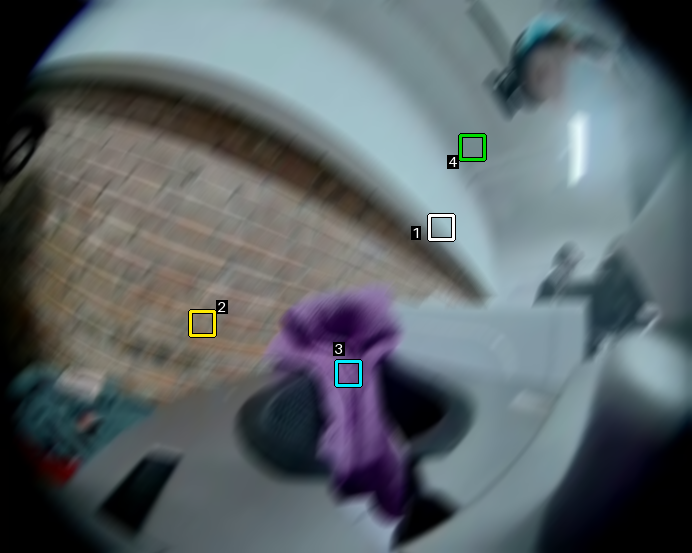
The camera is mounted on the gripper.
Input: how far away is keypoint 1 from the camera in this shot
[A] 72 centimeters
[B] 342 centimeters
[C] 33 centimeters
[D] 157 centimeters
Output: [A]
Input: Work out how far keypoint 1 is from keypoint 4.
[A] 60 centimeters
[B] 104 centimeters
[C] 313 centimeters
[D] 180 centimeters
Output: [D]
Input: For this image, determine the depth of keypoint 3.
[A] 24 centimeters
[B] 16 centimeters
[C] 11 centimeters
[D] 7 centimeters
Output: [D]
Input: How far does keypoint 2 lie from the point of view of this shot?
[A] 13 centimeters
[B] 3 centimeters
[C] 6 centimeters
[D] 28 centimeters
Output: [D]
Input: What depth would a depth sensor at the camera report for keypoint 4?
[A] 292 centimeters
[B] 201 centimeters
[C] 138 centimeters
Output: [C]
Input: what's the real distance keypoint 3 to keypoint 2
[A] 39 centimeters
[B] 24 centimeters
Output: [A]
